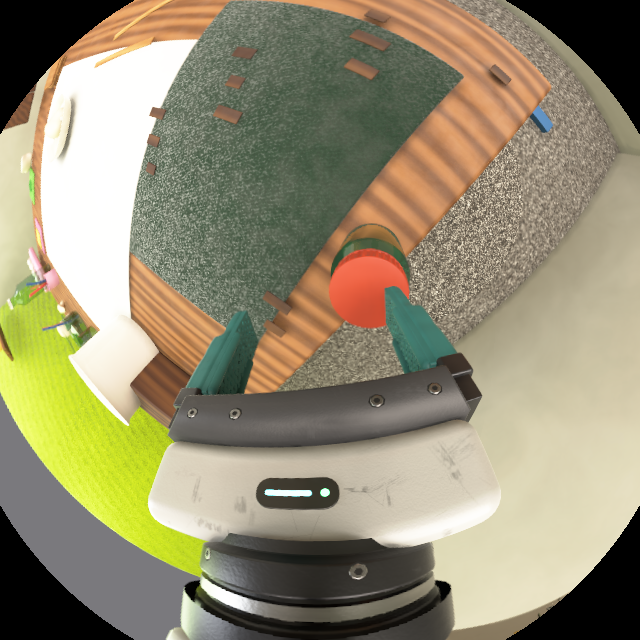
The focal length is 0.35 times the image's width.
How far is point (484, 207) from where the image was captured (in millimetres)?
714

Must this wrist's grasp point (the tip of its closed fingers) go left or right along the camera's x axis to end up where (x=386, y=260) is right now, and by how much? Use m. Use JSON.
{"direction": "right", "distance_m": 0.053}

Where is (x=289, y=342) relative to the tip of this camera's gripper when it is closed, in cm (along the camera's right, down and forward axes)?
(-5.6, 4.5, 26.2)

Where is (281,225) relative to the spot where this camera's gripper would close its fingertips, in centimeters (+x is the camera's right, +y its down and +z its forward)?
(-5.1, -12.8, 13.2)

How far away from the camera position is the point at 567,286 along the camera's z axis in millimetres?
537

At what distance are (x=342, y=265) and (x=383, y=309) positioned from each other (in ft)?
0.169

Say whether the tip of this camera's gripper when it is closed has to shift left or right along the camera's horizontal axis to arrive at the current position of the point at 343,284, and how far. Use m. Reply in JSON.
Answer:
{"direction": "right", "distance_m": 0.021}

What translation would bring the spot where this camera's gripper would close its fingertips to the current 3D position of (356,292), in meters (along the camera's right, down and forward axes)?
(0.032, -0.020, 0.029)

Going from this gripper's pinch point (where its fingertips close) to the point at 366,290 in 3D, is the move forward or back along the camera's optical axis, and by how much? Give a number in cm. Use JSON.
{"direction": "forward", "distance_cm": 2.6}

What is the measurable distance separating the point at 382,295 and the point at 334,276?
0.043 metres

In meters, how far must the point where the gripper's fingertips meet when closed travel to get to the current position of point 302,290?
0.199

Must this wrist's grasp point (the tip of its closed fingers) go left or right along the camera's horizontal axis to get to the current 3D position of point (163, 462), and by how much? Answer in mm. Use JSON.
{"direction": "left", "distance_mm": 46}

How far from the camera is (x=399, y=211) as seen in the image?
0.247 metres

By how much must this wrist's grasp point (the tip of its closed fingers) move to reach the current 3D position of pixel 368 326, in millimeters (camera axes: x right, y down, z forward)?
(46, 9, 45)

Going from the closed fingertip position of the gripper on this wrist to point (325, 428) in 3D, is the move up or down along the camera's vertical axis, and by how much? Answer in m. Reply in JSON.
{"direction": "down", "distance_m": 0.031}

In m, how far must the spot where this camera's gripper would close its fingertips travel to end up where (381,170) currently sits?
0.203

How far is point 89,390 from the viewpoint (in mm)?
1066

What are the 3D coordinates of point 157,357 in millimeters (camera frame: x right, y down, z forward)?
(-510, 118, 564)

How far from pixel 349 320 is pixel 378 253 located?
65 mm

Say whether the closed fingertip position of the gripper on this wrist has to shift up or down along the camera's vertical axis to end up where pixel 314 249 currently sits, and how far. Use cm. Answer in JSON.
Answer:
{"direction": "up", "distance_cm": 9.4}
